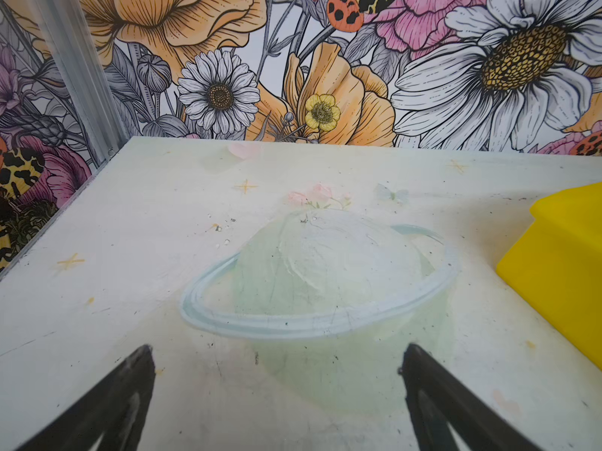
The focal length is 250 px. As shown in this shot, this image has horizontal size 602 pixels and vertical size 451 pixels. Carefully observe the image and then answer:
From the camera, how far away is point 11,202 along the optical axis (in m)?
0.267

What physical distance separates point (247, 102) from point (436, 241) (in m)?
0.332

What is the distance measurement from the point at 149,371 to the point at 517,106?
58.0 cm

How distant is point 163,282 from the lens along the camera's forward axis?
8.68 inches

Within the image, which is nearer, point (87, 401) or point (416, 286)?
point (87, 401)

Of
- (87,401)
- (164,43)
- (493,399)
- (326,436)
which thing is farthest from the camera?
(164,43)

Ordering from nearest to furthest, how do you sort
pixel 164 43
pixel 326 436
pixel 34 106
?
pixel 326 436 → pixel 34 106 → pixel 164 43

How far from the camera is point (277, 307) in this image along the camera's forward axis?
216 millimetres

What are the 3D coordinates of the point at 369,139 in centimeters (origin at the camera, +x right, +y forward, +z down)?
(11.9, 45.7, -14.4)

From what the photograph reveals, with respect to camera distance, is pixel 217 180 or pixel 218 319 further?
pixel 217 180

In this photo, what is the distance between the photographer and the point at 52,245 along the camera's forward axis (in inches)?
9.26

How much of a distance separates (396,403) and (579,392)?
0.132 metres

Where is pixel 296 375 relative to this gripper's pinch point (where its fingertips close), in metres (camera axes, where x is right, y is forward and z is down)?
(0.004, 0.087, 0.051)

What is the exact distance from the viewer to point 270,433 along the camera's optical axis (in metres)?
0.158

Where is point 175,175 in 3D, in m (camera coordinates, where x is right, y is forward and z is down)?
(-0.172, 0.333, -0.065)

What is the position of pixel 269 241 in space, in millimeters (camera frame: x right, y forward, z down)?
(-35, 268, 15)

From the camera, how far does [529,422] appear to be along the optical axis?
18.0cm

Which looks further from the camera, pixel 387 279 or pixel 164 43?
pixel 164 43

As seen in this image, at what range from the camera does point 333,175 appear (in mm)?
367

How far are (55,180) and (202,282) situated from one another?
29.2 cm

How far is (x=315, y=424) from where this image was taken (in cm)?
16.4

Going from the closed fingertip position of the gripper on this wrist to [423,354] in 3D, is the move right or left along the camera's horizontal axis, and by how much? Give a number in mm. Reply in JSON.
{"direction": "right", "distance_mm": 49}

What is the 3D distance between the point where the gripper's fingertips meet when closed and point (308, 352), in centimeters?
10.8

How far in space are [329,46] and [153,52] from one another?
0.258 m

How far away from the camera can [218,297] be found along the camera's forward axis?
216mm

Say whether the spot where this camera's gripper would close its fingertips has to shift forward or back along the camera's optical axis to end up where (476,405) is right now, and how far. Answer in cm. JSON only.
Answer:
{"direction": "back", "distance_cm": 2.4}

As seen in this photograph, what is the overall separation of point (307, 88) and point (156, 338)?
0.371 m
